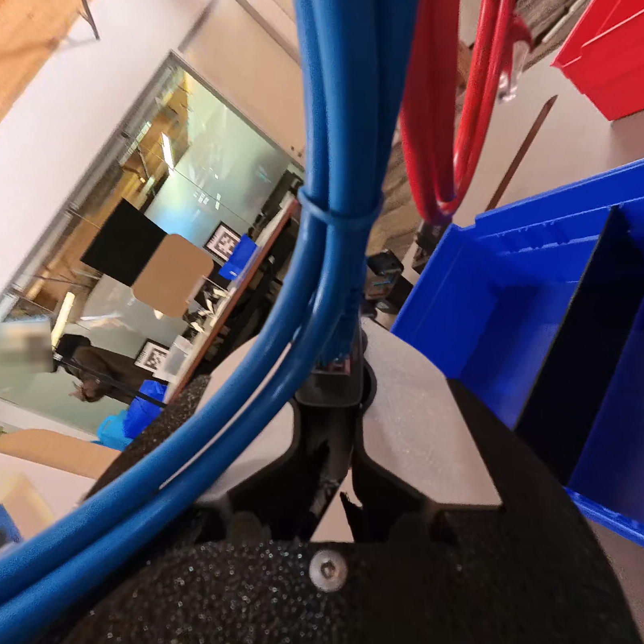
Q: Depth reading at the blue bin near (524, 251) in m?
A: 0.32 m
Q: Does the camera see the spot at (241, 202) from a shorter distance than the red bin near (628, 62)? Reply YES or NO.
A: NO
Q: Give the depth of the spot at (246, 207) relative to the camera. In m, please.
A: 3.84 m
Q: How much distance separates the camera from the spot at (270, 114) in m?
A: 3.87 m
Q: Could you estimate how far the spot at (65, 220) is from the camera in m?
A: 3.25 m
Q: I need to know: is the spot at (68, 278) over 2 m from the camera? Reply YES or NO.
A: YES
